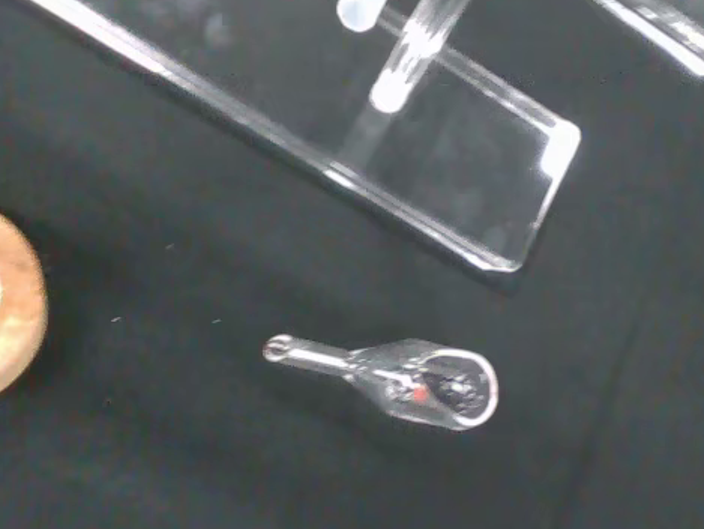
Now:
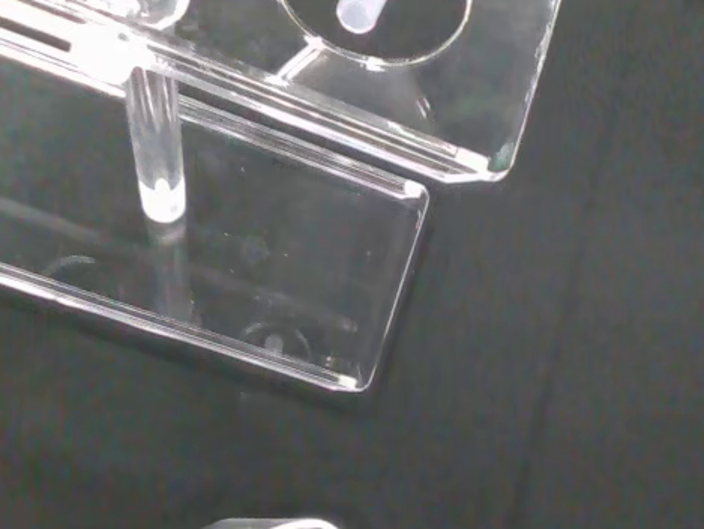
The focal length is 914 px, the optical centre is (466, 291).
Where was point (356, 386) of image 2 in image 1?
[507, 267]
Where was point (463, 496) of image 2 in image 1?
[573, 370]
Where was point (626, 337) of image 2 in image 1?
out of view
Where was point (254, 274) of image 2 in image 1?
[439, 167]
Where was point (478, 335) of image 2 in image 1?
[597, 253]
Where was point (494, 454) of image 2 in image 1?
[599, 345]
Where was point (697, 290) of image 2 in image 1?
out of view
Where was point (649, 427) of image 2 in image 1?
out of view
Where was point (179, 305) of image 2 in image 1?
[383, 178]
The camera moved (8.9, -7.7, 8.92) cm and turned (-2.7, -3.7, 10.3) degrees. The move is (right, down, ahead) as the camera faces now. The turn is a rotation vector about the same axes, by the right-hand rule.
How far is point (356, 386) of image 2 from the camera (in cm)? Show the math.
Match in image 1: (507, 267)
Lens distortion: small
Without the rotation = (507, 267) rotated by (2.7, 3.7, -10.3) degrees = (557, 211)
Disparity in x = 557 - 356 = 201 px
Pixels from centre = 557 - 466 = 91 px
Depth = (focal length * move right - pixels from centre * move ahead) / disparity = (914 * 8.9 - 91 * 8.92) / 201 = (8134.6 - 811.72) / 201 = 7322.88 / 201 = 36.4 cm
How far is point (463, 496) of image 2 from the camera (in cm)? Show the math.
Match in image 1: (573, 370)
Lens distortion: small
Without the rotation = (573, 370) rotated by (2.7, 3.7, -10.3) degrees = (641, 302)
Disparity in y = 302 - 496 = -194 px
Pixels from centre = 302 - 291 = 11 px
Depth = (focal length * move down - pixels from centre * move ahead) / disparity = (914 * (-7.7) - 11 * 8.92) / (-194) = (-7037.8 - 98.12) / (-194) = -7135.92 / (-194) = 36.8 cm
